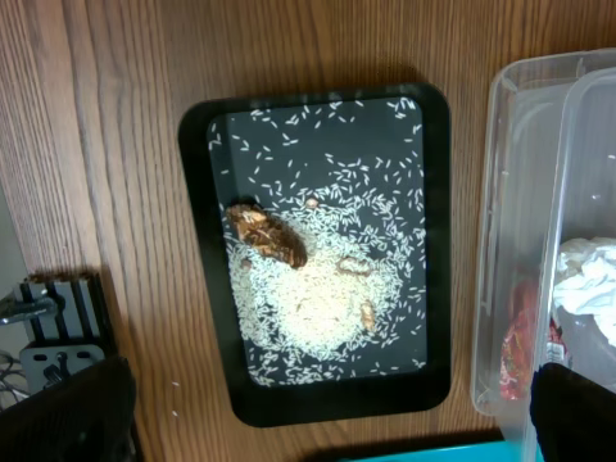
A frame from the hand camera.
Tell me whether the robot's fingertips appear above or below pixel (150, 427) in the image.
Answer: above
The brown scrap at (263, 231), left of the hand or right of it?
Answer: left
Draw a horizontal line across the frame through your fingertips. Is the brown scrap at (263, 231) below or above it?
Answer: above
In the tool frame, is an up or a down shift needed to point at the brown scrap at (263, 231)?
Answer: down
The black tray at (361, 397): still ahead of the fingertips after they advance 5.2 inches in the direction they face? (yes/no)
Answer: yes
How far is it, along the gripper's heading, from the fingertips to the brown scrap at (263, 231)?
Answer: 8.7 inches
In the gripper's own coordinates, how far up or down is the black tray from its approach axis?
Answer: 9.4 inches down
